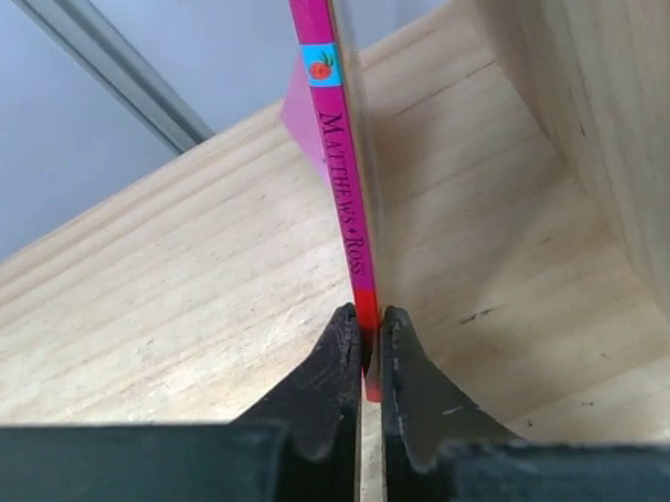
| the thin pink-purple book @ [328, 107] z-depth | 0.086 meters |
| depth reading for the point at [49, 131] | 0.469 meters |
| the point at [86, 305] z distance from camera | 0.257 meters |
| depth of the point at [597, 29] | 0.080 meters |
| further back: the point at [173, 180] or the point at [399, 260] | the point at [173, 180] |
| depth to the point at [31, 12] | 0.436 meters |
